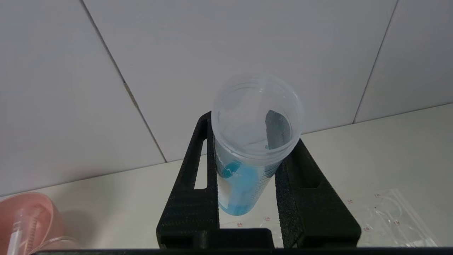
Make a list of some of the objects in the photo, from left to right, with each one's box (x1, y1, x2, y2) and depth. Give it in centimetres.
pink cup: [0, 192, 64, 254]; 33.3 cm
clear plastic tube: [7, 206, 42, 255]; 35.0 cm
clear plastic bag: [220, 214, 283, 248]; 36.7 cm
clear plastic bag: [344, 189, 440, 247]; 34.5 cm

